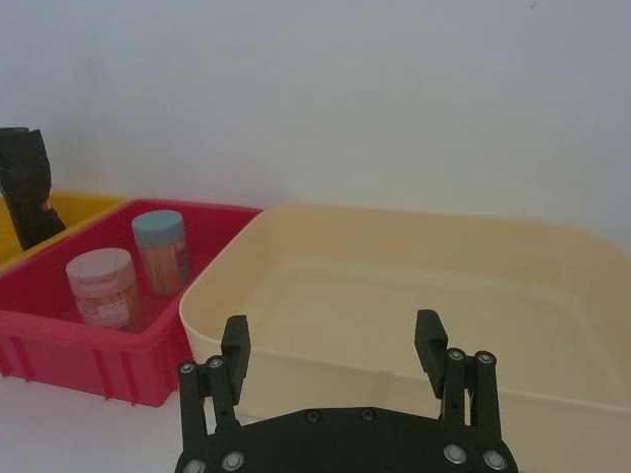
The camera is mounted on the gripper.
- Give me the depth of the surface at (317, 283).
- ~45.5 cm
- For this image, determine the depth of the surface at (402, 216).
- ~44.5 cm
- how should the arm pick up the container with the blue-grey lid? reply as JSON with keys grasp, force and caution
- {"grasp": "from above, fingers on opposite sides of the body", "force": "gentle but firm", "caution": "keep it upright and don't bump the container beside it"}
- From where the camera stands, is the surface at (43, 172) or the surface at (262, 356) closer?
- the surface at (262, 356)
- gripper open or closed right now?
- The gripper is open.
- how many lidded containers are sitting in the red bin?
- There are two lidded containers in the red bin.
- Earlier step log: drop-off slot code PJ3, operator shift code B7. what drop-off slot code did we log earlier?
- The logged drop-off slot code was PJ3.
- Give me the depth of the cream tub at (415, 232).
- ~44.8 cm
